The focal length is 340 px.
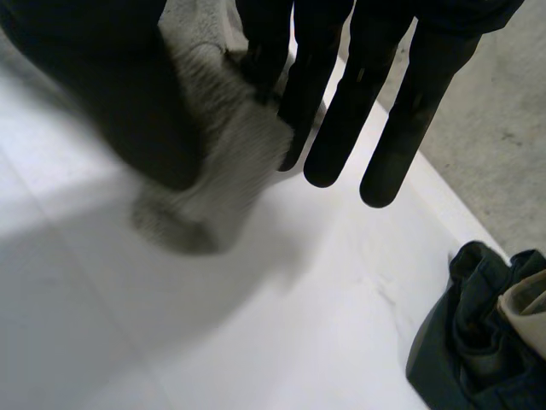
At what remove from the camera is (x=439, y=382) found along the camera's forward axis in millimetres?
195

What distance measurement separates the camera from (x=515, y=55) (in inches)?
17.81

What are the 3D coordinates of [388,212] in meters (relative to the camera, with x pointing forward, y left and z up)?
(0.307, -0.109, -0.009)

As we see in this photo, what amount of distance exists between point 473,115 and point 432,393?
453mm

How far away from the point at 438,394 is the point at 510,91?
1.496 ft

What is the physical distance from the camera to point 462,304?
0.243 meters

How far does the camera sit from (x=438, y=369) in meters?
0.200

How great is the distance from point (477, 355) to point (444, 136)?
1.381ft

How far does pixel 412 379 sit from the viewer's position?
195 mm

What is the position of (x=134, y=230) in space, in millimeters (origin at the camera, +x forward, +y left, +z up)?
(142, 57, -12)

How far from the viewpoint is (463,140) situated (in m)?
0.527

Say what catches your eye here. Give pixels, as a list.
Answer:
- crumpled dark garment (461, 342)

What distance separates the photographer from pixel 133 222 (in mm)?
144

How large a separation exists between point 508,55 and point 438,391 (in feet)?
1.537

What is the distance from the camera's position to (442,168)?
0.557m
